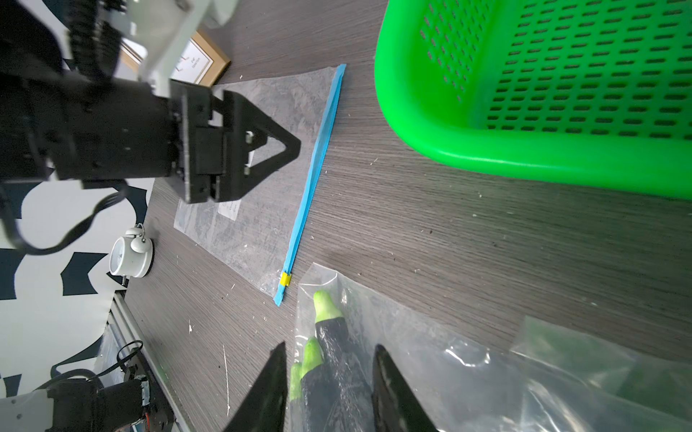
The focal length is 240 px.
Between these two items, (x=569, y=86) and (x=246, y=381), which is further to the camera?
(x=246, y=381)

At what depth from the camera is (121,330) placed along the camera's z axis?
0.563m

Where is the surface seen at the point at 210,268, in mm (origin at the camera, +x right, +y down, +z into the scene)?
(-192, 74, 380)

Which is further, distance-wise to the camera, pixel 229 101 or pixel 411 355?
pixel 411 355

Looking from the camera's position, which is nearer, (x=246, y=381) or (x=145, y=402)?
(x=246, y=381)

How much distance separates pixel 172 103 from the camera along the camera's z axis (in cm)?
15.3

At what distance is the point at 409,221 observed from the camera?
8.08 inches

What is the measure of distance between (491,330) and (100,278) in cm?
81.7

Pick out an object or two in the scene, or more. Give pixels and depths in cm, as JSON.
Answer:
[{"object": "yellow slider", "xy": [285, 278], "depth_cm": 27.3}]

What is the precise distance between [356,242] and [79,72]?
0.212 m

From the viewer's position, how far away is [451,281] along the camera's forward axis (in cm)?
18.1

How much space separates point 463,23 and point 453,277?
16.2cm

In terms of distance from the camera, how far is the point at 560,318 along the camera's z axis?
0.470 ft

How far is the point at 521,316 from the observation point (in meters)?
0.154

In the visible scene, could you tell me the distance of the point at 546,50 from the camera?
0.162m

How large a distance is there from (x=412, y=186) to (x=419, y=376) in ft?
0.459

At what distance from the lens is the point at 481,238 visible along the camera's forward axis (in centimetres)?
17.3

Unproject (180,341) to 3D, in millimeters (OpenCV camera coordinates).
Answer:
(-252, 191, 401)
